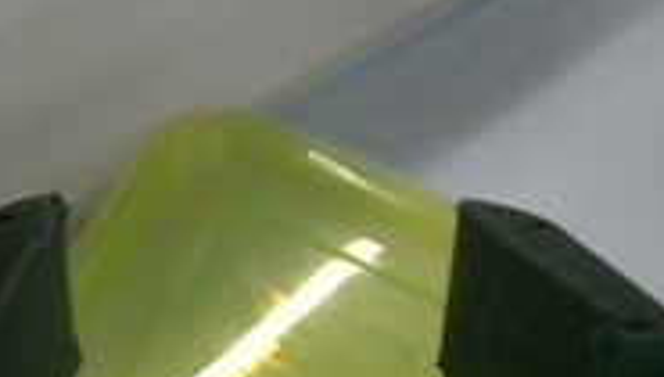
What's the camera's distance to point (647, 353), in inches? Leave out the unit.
3.2
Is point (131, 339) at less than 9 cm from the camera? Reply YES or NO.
NO.
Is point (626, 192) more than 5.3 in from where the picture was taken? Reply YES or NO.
YES.
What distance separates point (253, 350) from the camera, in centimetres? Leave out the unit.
17.0
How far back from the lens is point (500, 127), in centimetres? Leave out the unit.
29.3
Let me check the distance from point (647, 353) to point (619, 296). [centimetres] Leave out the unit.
0.8
